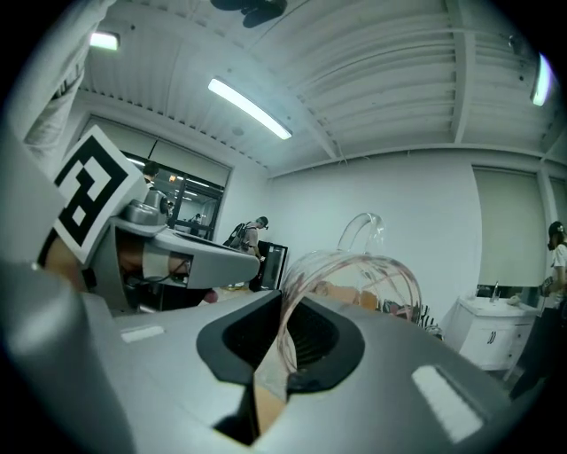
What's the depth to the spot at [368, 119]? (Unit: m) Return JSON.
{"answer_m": 1.310}
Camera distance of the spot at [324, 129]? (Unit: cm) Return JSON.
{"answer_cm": 171.7}
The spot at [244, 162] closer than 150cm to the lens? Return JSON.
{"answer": false}
